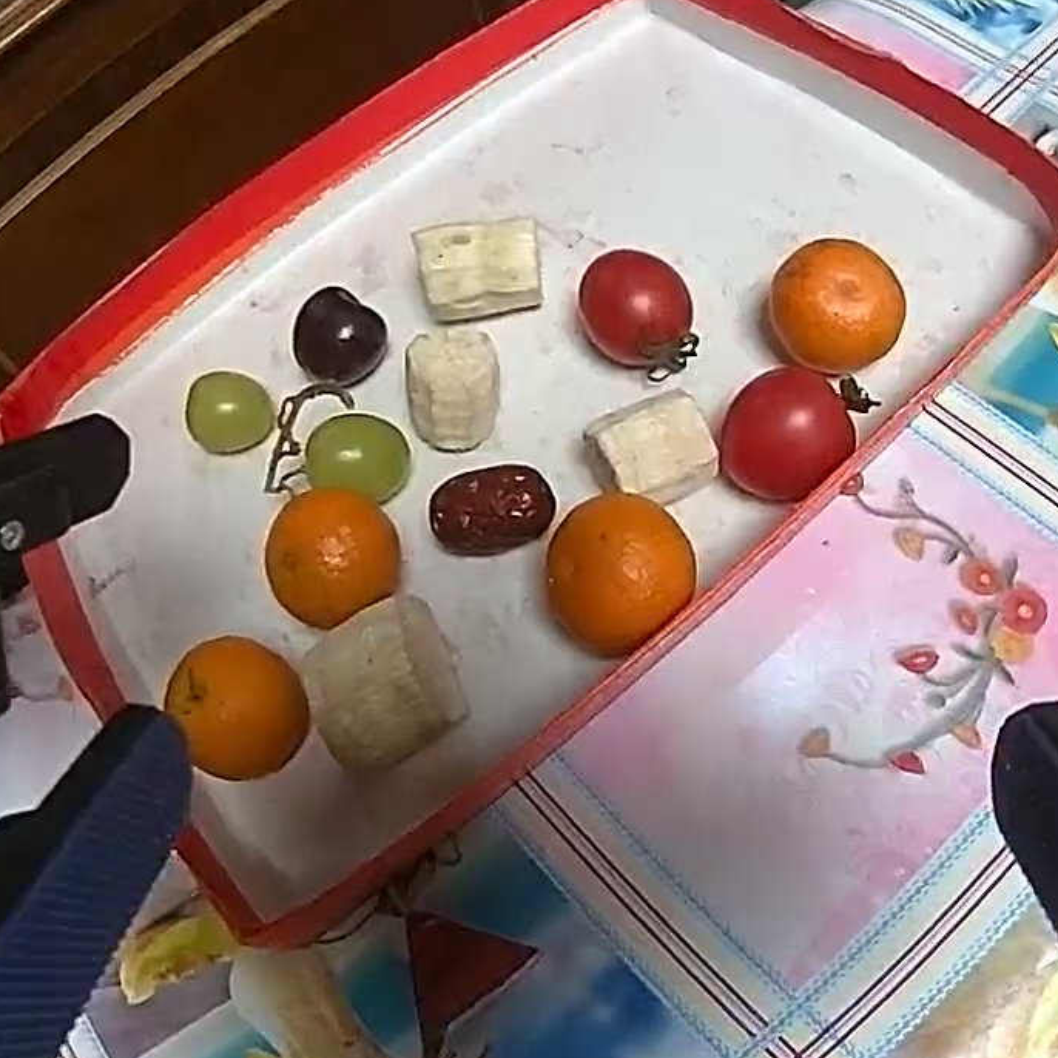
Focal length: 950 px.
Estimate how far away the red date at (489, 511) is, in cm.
24.1
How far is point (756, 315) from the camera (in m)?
0.268
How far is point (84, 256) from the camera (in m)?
0.859
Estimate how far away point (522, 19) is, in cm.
32.1
